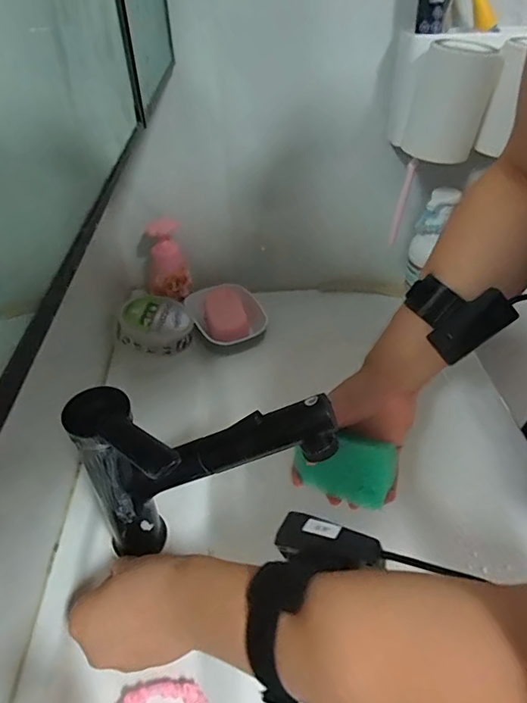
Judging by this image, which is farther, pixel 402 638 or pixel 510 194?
pixel 510 194

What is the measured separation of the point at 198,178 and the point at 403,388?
420 millimetres

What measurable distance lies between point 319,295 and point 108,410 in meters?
0.457

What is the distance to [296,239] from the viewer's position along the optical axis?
82.2cm

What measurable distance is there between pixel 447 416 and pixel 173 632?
37.2 centimetres

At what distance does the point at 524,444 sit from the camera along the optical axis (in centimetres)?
49.3

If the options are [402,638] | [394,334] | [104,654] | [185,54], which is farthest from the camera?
[185,54]

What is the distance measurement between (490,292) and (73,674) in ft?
1.461

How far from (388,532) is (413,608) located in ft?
1.101

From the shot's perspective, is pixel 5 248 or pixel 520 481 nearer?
pixel 520 481

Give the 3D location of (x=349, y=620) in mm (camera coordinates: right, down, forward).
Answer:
(42, 133, 238)

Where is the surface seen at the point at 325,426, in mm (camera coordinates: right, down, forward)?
(45, 54, 346)

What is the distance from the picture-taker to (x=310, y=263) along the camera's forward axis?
85.1cm

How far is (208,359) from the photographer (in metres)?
0.627

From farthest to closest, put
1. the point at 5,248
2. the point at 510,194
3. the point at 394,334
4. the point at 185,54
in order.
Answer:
the point at 5,248, the point at 185,54, the point at 394,334, the point at 510,194

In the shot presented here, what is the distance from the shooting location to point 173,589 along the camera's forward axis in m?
0.322

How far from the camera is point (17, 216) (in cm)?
77.1

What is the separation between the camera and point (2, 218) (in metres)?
0.753

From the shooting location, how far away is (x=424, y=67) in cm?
50.2

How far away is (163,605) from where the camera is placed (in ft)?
1.059

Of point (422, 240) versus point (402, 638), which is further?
point (422, 240)

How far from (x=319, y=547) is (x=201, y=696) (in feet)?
0.506

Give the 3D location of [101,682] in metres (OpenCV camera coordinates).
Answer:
(-0.121, 0.249, 0.362)
